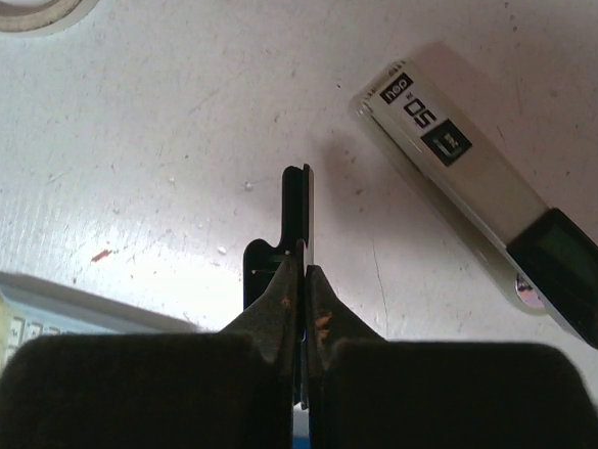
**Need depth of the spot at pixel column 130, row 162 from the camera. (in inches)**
~7.8 in.

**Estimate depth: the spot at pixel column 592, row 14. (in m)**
~0.184 m.

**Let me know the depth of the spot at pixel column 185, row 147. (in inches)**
~7.8 in.

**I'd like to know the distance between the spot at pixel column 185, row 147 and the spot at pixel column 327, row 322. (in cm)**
~13.6 cm.

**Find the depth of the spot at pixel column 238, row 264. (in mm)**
~211 mm.

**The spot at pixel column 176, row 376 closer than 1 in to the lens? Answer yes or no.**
No.

